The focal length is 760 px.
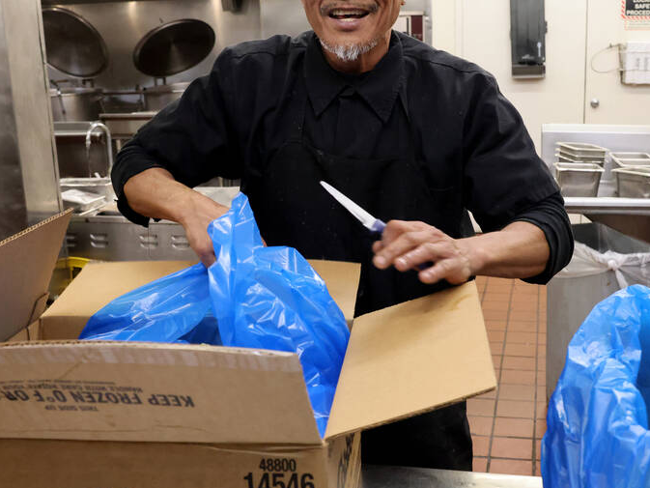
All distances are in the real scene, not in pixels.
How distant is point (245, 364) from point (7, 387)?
9.0 inches

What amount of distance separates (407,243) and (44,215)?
2.35 m

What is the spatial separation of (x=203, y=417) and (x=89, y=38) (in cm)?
595

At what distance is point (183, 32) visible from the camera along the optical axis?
6.02 meters

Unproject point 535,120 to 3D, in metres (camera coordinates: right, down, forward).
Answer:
(1.45, -0.85, 5.12)

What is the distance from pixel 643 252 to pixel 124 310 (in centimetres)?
223

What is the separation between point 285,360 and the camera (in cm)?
62

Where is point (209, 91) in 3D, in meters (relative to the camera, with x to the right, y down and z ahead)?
(-0.23, -0.30, 1.53)

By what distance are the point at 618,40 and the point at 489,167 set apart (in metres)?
4.00

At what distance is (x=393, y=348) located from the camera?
34.6 inches

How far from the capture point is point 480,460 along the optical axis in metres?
2.64

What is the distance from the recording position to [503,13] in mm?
4949

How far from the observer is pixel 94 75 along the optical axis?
618cm

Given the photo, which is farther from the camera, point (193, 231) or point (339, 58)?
point (339, 58)

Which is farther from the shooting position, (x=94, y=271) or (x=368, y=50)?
(x=368, y=50)

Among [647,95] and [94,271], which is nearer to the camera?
[94,271]

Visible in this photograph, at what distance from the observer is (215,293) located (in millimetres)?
919

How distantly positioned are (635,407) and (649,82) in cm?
467

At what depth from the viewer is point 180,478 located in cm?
75

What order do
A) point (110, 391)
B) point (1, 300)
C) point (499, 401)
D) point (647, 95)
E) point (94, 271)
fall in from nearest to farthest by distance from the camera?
1. point (110, 391)
2. point (1, 300)
3. point (94, 271)
4. point (499, 401)
5. point (647, 95)

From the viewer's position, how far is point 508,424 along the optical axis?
290cm

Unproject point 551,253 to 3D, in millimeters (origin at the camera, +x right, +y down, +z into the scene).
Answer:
(381, 16, 1245)

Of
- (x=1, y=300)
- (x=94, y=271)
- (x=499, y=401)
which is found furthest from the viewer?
(x=499, y=401)
